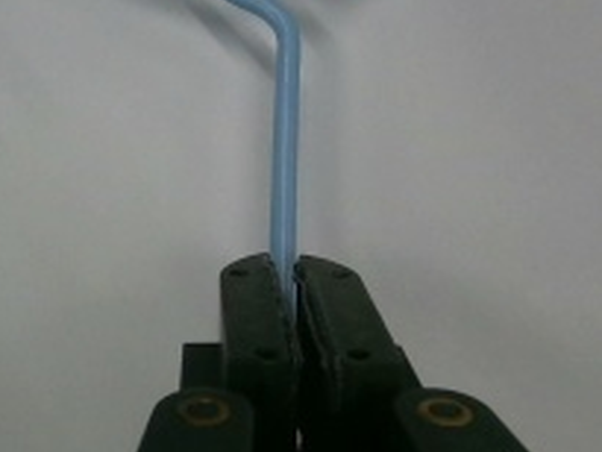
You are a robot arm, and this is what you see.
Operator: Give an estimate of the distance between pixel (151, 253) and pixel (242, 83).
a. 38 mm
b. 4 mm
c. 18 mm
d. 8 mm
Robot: a.
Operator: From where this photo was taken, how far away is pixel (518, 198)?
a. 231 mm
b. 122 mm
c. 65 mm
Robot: b.
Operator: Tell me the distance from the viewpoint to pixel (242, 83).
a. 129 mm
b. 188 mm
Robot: a.
